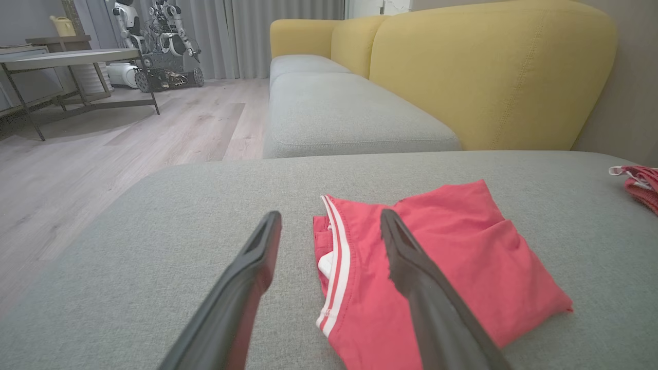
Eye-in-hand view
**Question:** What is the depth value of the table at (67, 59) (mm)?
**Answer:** 1341 millimetres

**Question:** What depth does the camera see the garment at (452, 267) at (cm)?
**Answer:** 20.4 centimetres

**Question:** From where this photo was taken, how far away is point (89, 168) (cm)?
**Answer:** 118.3 centimetres

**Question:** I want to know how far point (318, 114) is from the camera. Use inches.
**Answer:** 29.2 inches

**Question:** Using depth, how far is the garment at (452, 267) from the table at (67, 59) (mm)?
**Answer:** 2132 millimetres

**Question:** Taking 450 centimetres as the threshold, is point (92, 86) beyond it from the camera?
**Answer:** no

